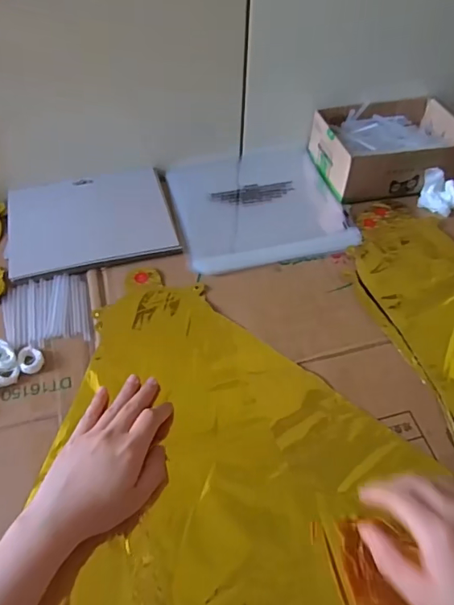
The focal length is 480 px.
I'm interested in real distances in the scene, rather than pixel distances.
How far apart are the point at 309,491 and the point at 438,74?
601mm

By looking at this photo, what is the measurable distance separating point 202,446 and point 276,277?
0.223 meters

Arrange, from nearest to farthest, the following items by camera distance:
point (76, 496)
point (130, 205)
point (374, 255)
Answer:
1. point (76, 496)
2. point (374, 255)
3. point (130, 205)

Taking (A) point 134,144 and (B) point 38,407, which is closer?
(B) point 38,407

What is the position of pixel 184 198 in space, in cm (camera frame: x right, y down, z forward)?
(-5.6, -13.8, 63.3)

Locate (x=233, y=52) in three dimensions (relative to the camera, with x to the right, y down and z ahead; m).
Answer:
(0.010, -0.353, 0.678)

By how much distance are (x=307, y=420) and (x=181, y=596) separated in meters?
0.176

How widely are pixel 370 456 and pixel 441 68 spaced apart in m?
0.556

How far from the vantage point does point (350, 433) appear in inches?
17.12

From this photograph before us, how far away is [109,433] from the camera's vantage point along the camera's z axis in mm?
394

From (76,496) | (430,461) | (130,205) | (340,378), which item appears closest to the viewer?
(76,496)

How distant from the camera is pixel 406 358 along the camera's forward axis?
48.8 centimetres

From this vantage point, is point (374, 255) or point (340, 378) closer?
point (340, 378)

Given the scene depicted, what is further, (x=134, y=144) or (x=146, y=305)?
(x=134, y=144)

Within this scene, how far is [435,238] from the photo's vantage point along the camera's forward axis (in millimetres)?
602

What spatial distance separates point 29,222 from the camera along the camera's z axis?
58.8cm

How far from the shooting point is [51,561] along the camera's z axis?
33.4 centimetres

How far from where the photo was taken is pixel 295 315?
1.729ft

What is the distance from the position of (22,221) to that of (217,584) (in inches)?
18.08

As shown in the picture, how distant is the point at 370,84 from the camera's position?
660mm

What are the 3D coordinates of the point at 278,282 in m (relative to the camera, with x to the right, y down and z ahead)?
(0.059, -0.023, 0.556)

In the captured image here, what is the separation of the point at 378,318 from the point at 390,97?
1.168ft

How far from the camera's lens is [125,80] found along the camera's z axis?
0.669 metres
